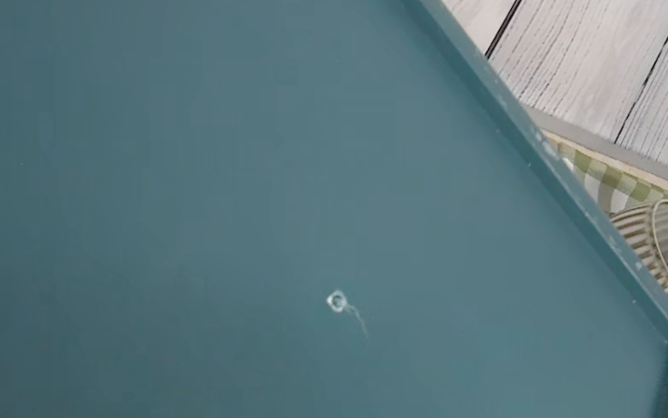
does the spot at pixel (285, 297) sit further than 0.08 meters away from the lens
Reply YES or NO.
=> YES
